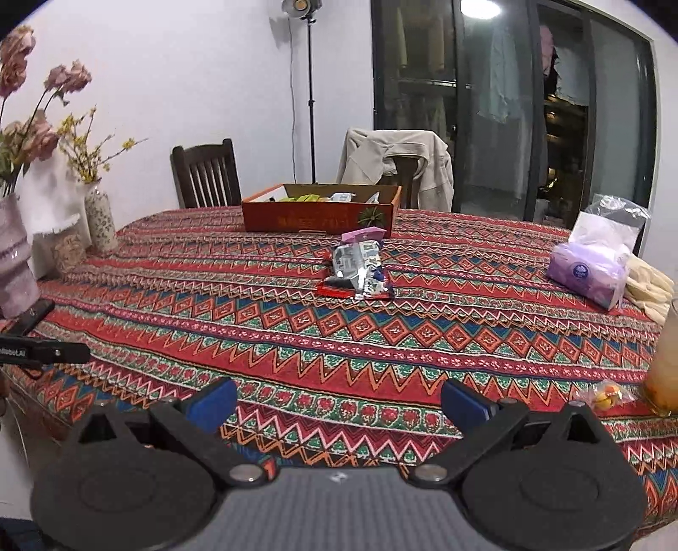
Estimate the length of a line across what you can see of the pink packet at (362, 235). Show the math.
Physical span ~ 7.4 cm
Edges: (341, 237), (386, 233)
Span in pixels = sqrt((386 - 341)**2 + (237 - 233)**2) = 45 px
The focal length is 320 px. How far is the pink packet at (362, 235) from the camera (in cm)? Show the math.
Distance from the camera = focal length * physical span / span in pixels = 320 * 7.4 / 45 = 52.6 cm
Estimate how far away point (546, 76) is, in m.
1.741
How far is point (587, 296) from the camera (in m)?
0.385
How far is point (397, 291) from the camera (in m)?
0.420
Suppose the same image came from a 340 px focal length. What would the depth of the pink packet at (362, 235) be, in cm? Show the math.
Distance from the camera = focal length * physical span / span in pixels = 340 * 7.4 / 45 = 55.9 cm
